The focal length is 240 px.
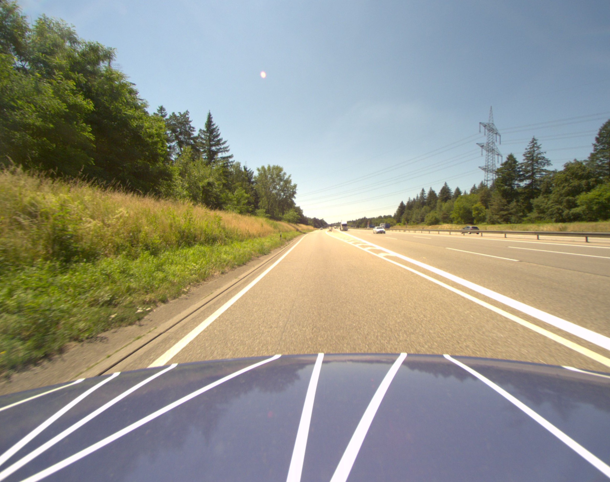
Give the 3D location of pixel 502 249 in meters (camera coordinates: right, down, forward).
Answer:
(11.66, 0.51, 13.66)

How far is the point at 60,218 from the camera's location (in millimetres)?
5432

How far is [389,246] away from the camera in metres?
18.2

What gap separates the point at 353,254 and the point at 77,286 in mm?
11319

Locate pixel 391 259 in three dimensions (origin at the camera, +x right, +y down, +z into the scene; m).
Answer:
(4.23, 0.87, 11.65)

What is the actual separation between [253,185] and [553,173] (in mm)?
95385

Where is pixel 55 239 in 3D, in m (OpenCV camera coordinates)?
(-5.14, -0.04, 5.44)

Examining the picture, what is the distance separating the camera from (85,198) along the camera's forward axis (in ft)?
24.2

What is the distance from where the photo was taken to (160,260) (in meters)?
7.11

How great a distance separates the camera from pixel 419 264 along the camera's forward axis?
9.68 m

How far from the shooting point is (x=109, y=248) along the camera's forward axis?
261 inches

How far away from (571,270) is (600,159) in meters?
82.7

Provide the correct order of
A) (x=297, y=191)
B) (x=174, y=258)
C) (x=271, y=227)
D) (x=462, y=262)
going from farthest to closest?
(x=297, y=191), (x=271, y=227), (x=462, y=262), (x=174, y=258)

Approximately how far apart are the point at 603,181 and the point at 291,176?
80.5m

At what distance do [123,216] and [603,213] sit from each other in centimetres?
8240

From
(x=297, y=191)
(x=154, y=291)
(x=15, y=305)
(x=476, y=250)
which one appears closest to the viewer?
(x=15, y=305)

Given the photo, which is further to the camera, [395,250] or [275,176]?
[275,176]

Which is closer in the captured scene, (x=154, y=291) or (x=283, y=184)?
(x=154, y=291)

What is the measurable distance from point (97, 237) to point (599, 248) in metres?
22.2

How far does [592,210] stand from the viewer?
51060mm

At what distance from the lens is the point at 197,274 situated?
795 centimetres

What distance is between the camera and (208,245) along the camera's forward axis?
1171 cm

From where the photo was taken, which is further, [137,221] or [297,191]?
[297,191]
